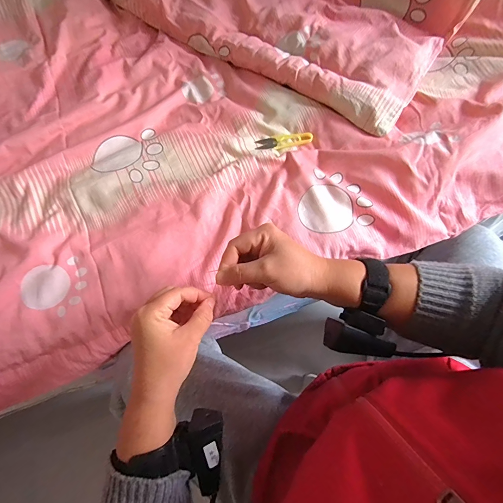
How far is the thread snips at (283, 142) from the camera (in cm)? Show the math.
Edges: (255, 145), (313, 138)
True size ≈ 9.7 cm
Apparent size = √((313 - 255)² + (145 - 138)²) = 58 px
Focal length ≈ 310 px
Distance = focal length × true size / apparent size = 310 × 9.7 / 58 = 51.8 cm
